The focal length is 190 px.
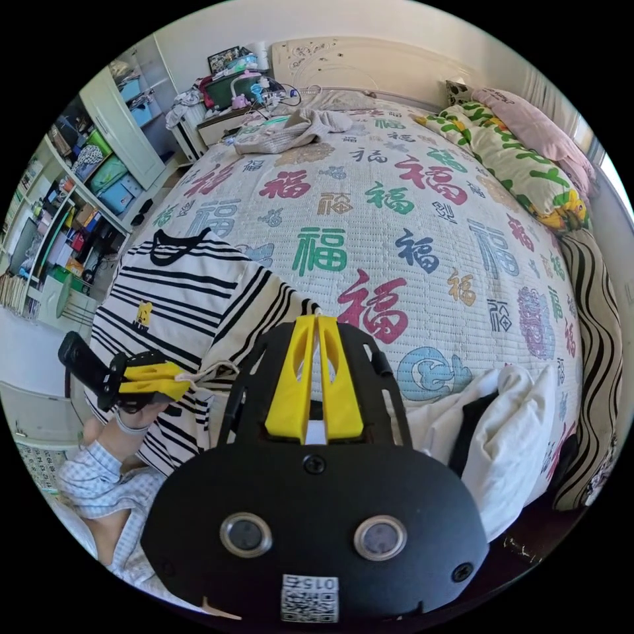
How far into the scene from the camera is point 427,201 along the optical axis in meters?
0.31

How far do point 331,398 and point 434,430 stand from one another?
0.511 feet

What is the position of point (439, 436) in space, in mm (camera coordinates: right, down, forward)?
(124, 116, 141)

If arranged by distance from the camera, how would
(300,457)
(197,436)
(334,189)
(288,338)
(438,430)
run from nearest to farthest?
(300,457) < (288,338) < (438,430) < (197,436) < (334,189)

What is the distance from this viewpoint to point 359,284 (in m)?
0.28

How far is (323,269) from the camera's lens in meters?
0.29

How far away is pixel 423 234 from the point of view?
284mm

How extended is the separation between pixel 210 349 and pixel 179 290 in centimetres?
14.8

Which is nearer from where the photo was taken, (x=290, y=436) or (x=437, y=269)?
(x=290, y=436)

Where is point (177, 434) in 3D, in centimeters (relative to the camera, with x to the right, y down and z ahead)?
(-24.2, 19.8, 23.6)

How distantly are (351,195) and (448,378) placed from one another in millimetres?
379

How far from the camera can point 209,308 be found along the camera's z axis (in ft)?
0.95

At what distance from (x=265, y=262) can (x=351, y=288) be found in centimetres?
15.1

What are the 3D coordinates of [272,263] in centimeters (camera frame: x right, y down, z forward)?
(-7.4, -9.8, 30.1)

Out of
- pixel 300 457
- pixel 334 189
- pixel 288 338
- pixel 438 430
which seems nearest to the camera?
pixel 300 457

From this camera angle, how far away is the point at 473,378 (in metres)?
0.22

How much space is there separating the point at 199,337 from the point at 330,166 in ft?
1.58

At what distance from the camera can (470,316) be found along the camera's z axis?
244mm

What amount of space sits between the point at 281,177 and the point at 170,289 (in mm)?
366

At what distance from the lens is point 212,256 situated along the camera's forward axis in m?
0.32

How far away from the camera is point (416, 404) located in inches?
8.65

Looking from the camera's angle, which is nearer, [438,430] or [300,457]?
[300,457]

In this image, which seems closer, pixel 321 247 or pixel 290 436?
pixel 290 436
